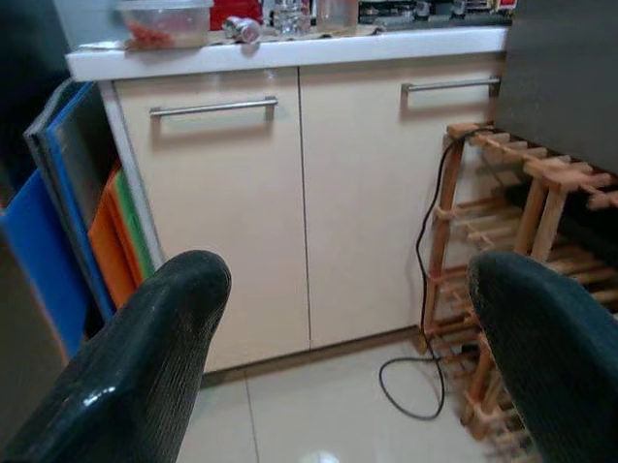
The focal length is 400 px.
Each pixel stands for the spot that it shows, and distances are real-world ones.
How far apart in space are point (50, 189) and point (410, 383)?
2.877 feet

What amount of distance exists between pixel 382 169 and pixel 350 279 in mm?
279

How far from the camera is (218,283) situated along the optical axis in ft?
0.312

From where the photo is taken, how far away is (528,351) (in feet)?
0.257

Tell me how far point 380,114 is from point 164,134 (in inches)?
15.01

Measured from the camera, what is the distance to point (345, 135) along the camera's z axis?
0.729 meters

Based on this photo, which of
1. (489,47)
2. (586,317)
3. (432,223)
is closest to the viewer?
(586,317)

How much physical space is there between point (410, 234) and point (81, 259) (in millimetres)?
650

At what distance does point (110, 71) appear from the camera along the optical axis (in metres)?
0.572

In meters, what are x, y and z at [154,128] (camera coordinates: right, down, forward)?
(-0.249, -0.167, 0.637)

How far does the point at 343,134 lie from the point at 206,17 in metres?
0.296

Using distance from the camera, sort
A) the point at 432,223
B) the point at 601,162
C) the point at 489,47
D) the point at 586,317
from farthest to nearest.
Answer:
the point at 432,223 > the point at 489,47 > the point at 601,162 > the point at 586,317

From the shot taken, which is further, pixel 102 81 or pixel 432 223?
pixel 432 223

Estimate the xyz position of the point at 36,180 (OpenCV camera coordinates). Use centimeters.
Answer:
(-38.3, -7.2, 55.4)

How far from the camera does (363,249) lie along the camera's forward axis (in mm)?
883

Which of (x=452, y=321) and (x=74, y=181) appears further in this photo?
(x=452, y=321)

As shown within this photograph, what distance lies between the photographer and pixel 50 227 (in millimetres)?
572

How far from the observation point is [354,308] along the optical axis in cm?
97.9

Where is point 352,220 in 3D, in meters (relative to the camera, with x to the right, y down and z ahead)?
(0.092, -0.023, 0.833)

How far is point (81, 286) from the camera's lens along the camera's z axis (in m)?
0.654

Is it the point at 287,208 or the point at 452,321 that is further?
the point at 452,321

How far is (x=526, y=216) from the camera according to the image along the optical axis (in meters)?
0.614

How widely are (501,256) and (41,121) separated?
61.4cm
